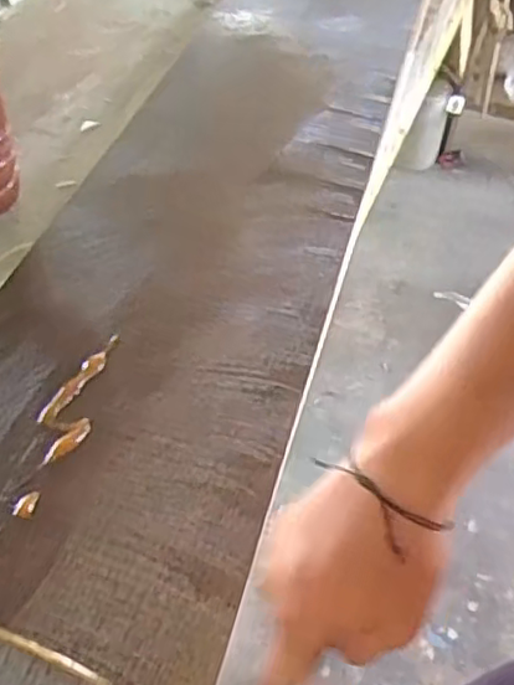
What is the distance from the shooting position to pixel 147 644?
467 millimetres

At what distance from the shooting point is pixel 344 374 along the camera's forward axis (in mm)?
1695

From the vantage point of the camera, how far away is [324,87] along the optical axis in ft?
3.243

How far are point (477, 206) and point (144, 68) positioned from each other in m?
1.312

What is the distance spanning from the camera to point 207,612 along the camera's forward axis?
48.3cm

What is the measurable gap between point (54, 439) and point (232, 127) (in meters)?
0.639

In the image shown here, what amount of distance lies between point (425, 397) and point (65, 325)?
1.277ft

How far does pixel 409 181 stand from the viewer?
2.190m

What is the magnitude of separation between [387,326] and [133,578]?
1.388 meters

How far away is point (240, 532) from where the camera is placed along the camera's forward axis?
0.523 metres

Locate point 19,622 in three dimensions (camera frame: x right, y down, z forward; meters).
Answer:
(-0.150, 0.177, 0.472)

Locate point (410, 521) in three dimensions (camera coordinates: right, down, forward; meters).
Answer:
(0.067, 0.079, 0.336)

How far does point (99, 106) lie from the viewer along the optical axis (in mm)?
967

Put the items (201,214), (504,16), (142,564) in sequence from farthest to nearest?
(504,16) → (201,214) → (142,564)

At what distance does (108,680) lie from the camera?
449mm

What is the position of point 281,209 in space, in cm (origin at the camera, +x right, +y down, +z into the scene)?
(2.5, -13.8, 79.0)

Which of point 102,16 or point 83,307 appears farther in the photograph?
point 102,16

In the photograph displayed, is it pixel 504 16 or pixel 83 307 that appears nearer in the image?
pixel 83 307

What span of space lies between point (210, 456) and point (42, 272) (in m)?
0.253

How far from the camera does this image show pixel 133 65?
3.456 ft

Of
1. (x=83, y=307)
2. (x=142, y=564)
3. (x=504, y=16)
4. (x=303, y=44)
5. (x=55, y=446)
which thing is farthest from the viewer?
(x=504, y=16)

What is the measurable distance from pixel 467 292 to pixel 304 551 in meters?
1.651

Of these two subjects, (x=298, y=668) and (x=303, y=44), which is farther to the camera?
(x=303, y=44)
